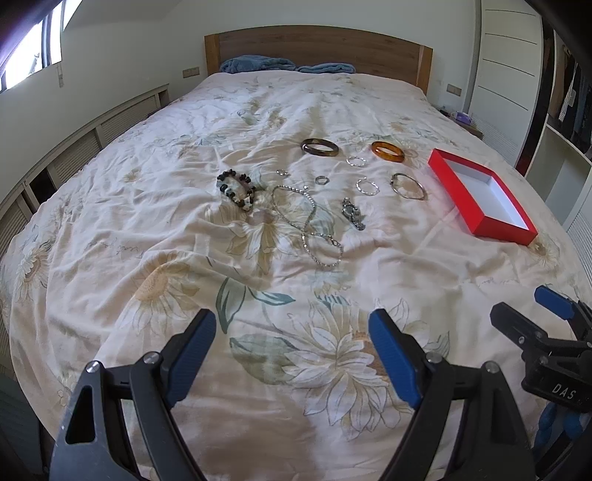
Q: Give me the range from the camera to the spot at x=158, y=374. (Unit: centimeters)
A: 6.3 centimeters
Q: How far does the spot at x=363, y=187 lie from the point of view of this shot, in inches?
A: 13.5 inches
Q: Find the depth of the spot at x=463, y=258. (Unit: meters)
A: 0.240 meters
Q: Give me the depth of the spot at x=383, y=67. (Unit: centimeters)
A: 127.0 centimeters
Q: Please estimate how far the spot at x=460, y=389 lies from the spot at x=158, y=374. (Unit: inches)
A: 4.3 inches
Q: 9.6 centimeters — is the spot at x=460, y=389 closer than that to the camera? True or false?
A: True
